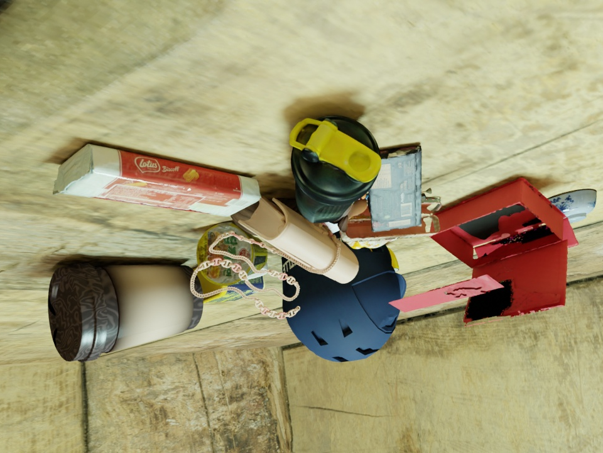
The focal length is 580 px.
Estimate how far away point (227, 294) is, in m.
1.163
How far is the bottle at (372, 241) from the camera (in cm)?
100.3
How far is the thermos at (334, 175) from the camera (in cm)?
68.1
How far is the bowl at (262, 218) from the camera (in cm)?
90.0
